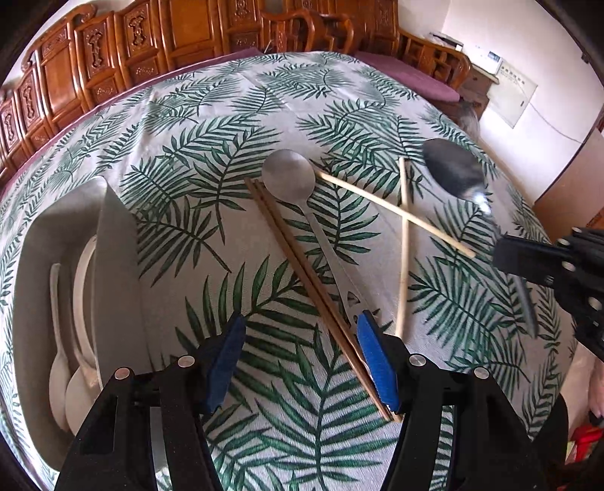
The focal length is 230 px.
Question: Give the depth of pixel (238, 78) relative to the camera.
A) 5.9 inches
B) 2.8 inches
C) 12.3 inches
D) 1.4 inches
Answer: C) 12.3 inches

Question: Pixel (105, 274) is how far from the camera?
A) 3.8 inches
B) 7.4 inches
Answer: A) 3.8 inches

Question: Let me know whether pixel (271, 270) is farther from the camera than 10 inches.
A) Yes
B) No
Answer: B) No

Question: Please compute the straight-line distance between pixel (349, 303) and pixel (238, 78).
A) 49.0 inches
B) 16.2 inches
C) 28.1 inches
Answer: B) 16.2 inches

Question: Tell me the distance from the viewpoint to pixel (225, 193).
A) 7.2 inches
B) 4.9 inches
Answer: A) 7.2 inches

Question: Find out if pixel (349, 303) is farther than 4 inches from the camera
A) Yes
B) No
Answer: A) Yes

Question: how far away is pixel (249, 255) from the camera in this shot
A) 6.2 inches
B) 26.9 inches
C) 12.9 inches
Answer: A) 6.2 inches

